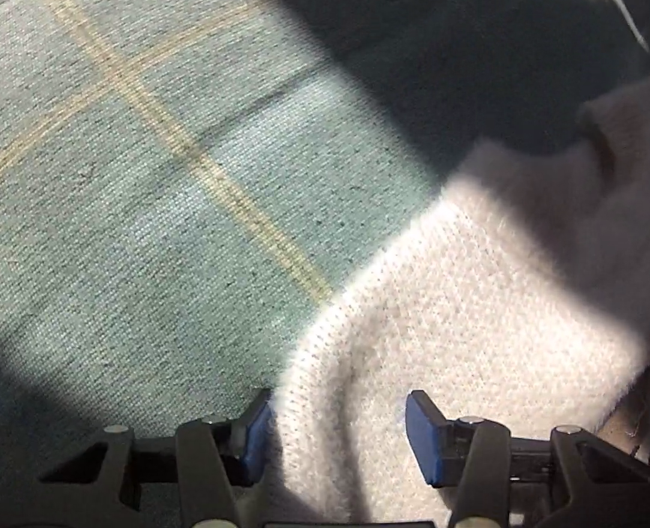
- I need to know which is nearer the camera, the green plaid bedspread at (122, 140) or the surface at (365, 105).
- the green plaid bedspread at (122, 140)
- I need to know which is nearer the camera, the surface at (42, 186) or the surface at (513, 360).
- the surface at (42, 186)
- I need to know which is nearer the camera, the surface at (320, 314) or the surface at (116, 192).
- the surface at (116, 192)
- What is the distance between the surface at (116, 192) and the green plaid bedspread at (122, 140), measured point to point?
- 1.7 cm
